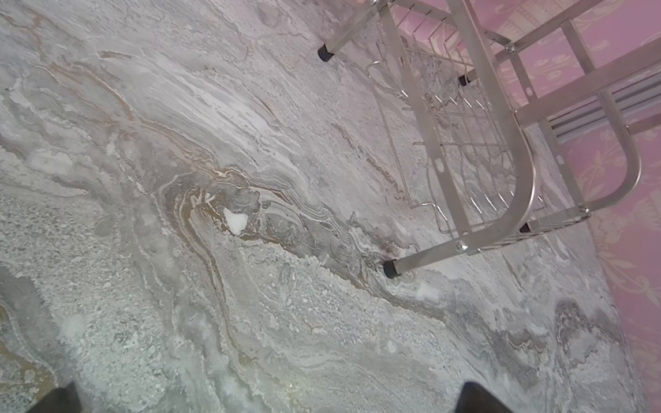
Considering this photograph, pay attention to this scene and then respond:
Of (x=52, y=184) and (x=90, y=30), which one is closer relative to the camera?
(x=52, y=184)

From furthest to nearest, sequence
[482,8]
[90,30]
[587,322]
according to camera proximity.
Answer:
[587,322], [482,8], [90,30]

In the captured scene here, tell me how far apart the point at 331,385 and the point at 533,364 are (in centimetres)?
31.4

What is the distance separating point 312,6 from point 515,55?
31.4cm

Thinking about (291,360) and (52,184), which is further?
(291,360)

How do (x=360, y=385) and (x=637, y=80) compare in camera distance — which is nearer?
(x=360, y=385)

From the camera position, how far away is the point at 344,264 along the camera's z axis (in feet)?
1.17

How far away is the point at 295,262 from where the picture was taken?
32.0 centimetres

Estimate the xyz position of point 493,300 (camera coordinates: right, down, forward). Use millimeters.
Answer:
(185, 102, 503)

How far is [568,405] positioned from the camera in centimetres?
53.8

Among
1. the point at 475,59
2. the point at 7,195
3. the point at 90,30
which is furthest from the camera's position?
the point at 475,59

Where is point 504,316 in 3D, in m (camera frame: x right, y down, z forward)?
(0.198, 0.120, 0.507)

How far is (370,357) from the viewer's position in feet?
1.13

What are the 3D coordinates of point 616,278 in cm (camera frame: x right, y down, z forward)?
(51.1, 12.0, 81.7)

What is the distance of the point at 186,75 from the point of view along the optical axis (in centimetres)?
30.0

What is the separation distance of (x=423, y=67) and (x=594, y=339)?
1.482 ft

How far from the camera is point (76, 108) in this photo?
9.12 inches

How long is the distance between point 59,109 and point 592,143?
0.96 meters

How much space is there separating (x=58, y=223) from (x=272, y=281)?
15.3cm

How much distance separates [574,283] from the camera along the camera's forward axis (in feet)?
2.22

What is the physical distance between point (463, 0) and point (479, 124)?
0.35m

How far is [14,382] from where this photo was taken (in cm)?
17.5

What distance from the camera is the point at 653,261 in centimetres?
78.5
